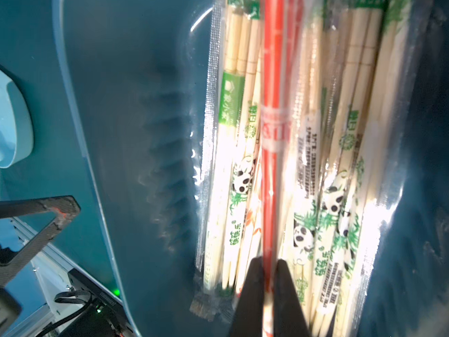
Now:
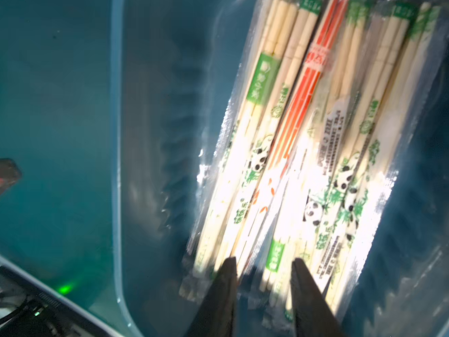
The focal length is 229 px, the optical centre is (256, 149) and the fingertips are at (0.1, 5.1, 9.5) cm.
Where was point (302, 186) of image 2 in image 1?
[287, 209]
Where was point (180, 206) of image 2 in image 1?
[185, 225]
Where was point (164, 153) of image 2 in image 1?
[160, 176]
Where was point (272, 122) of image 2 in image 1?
[247, 143]
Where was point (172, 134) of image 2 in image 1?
[162, 159]
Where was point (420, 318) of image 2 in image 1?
out of view
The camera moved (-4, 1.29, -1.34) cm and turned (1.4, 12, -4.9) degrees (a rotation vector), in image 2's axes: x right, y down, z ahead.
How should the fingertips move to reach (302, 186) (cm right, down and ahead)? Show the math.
Same point in image 1: (287, 209)
Lens distortion: small
With the camera's turn undone = (287, 209) rotated by (-1.4, -12, 4.9) degrees = (233, 215)
Shift in x = 233 − 302 = -69 px
Pixels from centre = 233 − 256 = -23 px
Depth = (focal length × move right − pixels from centre × move ahead) ÷ shift = (229 × (-4) − (-23) × (-1.34)) ÷ (-69) = (-916 − 30.82) ÷ (-69) = -946.82 ÷ (-69) = 13.7 cm
Right of the camera = (x − centre x) × depth ÷ focal length = (302 − 256) × 13.7 ÷ 229 = 2.8 cm
Down from the camera = (y − centre y) × depth ÷ focal length = (186 − 149) × 13.7 ÷ 229 = 2.2 cm
Offset = (right, down, depth) − fingertips = (2.8, 2.2, 13.7) − (0.1, 5.1, 9.5) = (2.7, -2.9, 4.2) cm
If I closed now, would that point be between the fingertips? no
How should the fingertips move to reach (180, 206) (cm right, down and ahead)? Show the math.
Same point in image 1: (185, 225)
Lens distortion: small
With the camera's turn undone = (185, 225) rotated by (-1.4, -12, 4.9) degrees = (120, 230)
Shift in x = 120 − 180 = -60 px
Pixels from centre = 120 − 256 = -136 px
Depth = (focal length × move right − pixels from centre × move ahead) ÷ shift = (229 × (-4) − (-136) × (-1.34)) ÷ (-60) = (-916 − 182.24) ÷ (-60) = -1098.24 ÷ (-60) = 18.3 cm
Right of the camera ≈ -6.1 cm
Down from the camera ≈ 4.3 cm
Offset = (right, down, depth) − fingertips = (-6.1, 4.3, 18.3) − (0.1, 5.1, 9.5) = (-6.2, -0.8, 8.8) cm
If I closed now, would that point be between the fingertips? no
